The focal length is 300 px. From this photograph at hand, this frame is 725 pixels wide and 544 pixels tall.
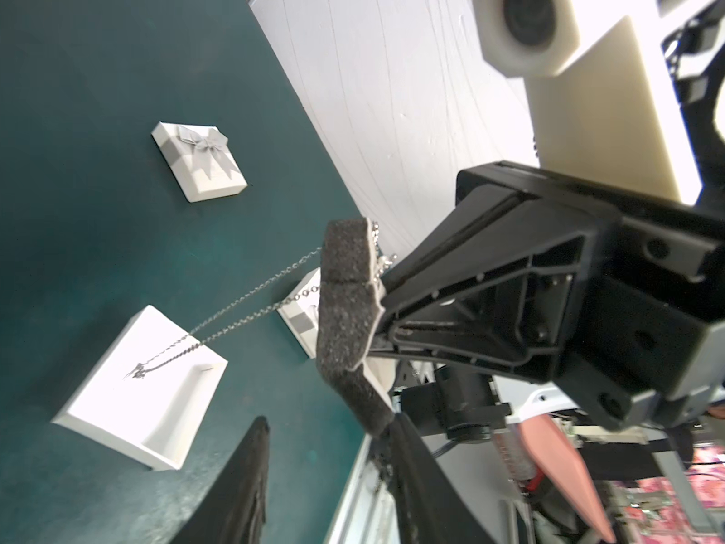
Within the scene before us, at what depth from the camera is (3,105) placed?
185mm

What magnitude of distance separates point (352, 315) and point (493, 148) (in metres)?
0.600

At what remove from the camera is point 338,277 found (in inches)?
3.67

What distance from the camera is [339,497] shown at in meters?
0.324

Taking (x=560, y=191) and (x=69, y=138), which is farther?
(x=69, y=138)

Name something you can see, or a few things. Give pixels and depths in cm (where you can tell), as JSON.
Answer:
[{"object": "lid", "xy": [200, 160], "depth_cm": 29.6}, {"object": "necklace", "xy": [248, 295]}]

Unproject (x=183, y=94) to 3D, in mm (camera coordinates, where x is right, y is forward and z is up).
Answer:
(-215, 338, 200)

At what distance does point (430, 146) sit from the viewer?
62.2 centimetres

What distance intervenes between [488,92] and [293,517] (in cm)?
65.0

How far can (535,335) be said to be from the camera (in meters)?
0.117

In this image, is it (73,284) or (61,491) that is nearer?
(61,491)

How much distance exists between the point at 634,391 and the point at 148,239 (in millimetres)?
307

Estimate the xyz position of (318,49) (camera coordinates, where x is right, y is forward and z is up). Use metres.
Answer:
(-0.095, 0.623, 0.441)

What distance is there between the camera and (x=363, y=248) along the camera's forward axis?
0.095 m

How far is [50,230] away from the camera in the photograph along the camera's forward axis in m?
0.186

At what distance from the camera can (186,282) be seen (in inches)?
10.19

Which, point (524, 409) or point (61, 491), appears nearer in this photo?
point (61, 491)

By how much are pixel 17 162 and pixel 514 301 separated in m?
0.308
